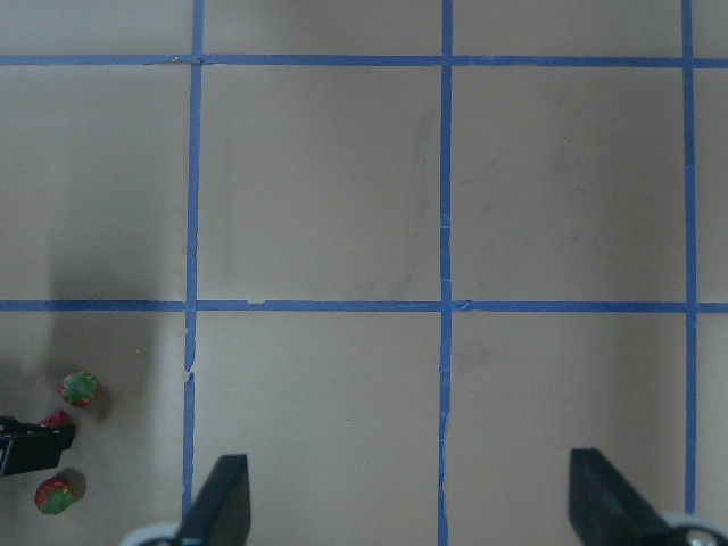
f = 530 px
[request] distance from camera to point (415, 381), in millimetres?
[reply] 502 millimetres
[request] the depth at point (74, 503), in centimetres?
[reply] 49.6 centimetres
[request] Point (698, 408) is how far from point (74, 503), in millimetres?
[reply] 600 millimetres
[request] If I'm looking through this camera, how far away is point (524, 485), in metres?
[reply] 0.500 metres
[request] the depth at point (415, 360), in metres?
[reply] 0.503 metres
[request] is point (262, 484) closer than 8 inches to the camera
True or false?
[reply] False
